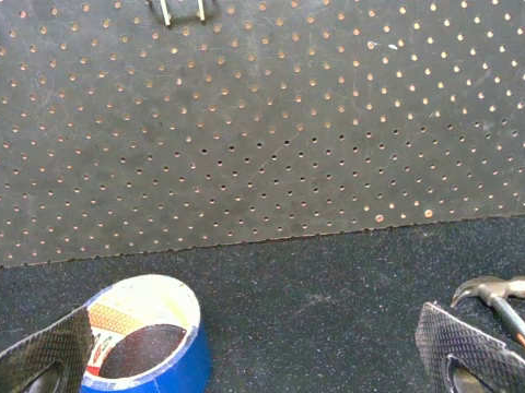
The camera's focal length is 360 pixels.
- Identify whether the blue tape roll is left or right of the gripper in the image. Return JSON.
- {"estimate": "left"}
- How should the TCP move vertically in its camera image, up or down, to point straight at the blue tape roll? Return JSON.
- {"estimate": "down"}
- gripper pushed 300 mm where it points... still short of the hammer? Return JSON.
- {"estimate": false}
